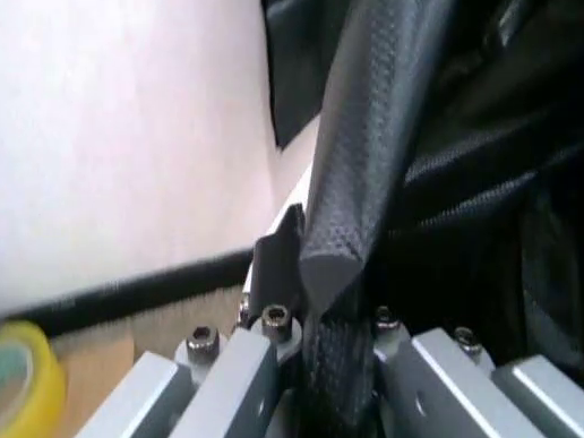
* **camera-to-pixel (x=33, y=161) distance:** 37.8 centimeters
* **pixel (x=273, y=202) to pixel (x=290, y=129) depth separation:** 11.4 centimeters
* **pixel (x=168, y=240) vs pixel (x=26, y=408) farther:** pixel (x=168, y=240)
